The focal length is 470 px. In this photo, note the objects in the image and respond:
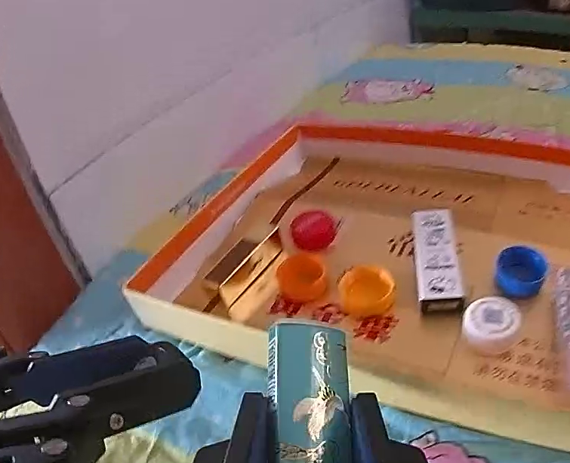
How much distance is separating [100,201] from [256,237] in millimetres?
143

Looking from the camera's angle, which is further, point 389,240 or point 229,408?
point 389,240

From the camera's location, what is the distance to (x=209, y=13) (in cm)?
43.1

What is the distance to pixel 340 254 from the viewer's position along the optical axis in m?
0.296

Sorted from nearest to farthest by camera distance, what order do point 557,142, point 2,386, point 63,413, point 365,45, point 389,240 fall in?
point 63,413 < point 2,386 < point 389,240 < point 557,142 < point 365,45

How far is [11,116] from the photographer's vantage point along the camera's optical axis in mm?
275

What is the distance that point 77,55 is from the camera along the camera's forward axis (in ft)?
1.023

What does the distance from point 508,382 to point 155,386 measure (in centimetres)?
16.0

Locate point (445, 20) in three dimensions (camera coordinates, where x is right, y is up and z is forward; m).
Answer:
(0.365, 0.506, 0.964)

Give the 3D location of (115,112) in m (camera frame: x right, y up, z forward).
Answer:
(-0.139, 0.100, 0.354)

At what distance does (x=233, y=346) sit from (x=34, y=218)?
0.184 m

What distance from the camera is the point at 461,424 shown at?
7.16 inches

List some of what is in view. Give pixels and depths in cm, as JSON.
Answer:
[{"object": "tray", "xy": [468, 409], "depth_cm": 17.2}]

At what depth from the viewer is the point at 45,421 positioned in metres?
0.109

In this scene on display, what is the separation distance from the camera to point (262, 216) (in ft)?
1.140

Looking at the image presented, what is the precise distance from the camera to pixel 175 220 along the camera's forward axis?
0.387 meters

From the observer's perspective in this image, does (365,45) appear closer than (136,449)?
No

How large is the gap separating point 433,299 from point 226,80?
335 mm
